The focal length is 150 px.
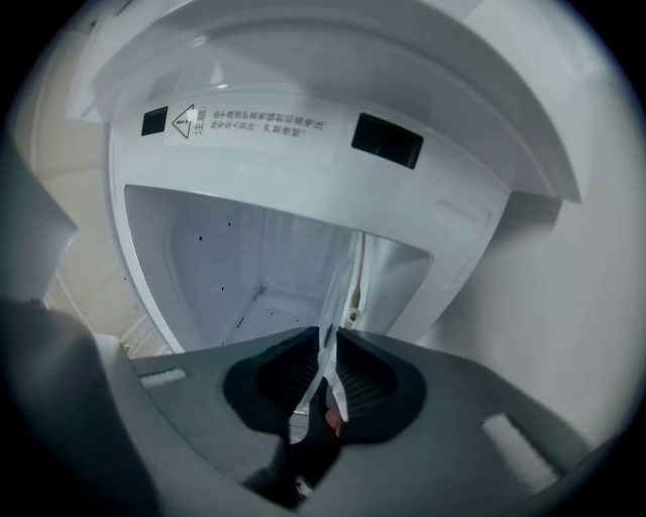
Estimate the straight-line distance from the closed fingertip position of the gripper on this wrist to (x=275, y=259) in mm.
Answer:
291

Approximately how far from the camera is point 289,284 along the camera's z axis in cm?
40.3

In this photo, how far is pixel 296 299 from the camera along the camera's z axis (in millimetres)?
394

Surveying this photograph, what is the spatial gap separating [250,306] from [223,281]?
0.108 meters

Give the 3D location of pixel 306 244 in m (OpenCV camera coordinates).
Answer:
(-0.047, -0.024, 0.349)

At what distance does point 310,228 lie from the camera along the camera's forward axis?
32.9 cm

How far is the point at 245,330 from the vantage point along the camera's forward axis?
0.907 ft

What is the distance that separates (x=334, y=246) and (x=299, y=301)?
6.85 inches

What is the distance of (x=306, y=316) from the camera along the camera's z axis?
1.201 ft

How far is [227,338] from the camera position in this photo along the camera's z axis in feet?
0.784

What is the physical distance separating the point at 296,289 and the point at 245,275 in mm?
140

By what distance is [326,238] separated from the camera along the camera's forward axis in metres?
0.340

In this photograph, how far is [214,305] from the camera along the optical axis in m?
0.227

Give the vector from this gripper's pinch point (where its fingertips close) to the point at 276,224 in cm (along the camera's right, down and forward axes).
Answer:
(-10.5, -12.0, 21.8)

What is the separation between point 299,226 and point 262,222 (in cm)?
8.2

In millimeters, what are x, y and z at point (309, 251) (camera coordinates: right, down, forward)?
(-41, -7, 358)

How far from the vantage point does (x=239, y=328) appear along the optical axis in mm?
272

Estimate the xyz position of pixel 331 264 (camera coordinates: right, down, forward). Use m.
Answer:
(0.012, 0.022, 0.374)

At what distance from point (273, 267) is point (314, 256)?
0.370 feet

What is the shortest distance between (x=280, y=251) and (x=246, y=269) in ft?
0.288
